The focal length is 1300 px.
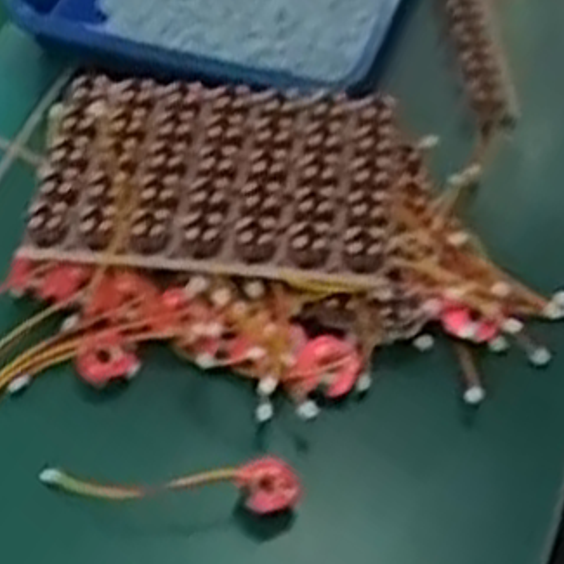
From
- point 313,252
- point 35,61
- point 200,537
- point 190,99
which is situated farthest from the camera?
point 35,61

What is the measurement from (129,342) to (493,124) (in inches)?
7.73

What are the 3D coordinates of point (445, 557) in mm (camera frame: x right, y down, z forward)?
(55, 92, 436)

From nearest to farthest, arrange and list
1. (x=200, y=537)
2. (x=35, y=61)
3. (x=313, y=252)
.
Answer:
(x=200, y=537)
(x=313, y=252)
(x=35, y=61)

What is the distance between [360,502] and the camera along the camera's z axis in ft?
1.463

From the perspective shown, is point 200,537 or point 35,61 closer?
point 200,537

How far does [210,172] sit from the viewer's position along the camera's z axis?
19.55 inches

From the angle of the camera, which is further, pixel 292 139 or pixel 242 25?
pixel 242 25

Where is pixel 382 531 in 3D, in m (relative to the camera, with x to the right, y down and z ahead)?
(0.034, 0.084, 0.439)

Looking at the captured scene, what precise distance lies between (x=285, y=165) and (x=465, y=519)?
0.148 metres

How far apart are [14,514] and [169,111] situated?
18.0cm

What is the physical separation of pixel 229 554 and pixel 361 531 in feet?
0.152

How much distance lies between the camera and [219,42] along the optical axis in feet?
1.966

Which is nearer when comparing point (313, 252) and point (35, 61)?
point (313, 252)

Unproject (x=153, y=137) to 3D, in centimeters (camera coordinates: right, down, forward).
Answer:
(-5.0, -5.6, 51.2)

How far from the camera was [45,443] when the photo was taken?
1.492 feet

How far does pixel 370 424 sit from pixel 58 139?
0.549 ft

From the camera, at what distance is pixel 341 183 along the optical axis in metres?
0.493

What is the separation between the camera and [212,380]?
47.3cm

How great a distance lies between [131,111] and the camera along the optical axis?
0.522m

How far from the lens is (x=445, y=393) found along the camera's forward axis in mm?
470

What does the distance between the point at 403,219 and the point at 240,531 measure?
0.444 feet

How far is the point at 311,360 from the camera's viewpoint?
47.2 cm
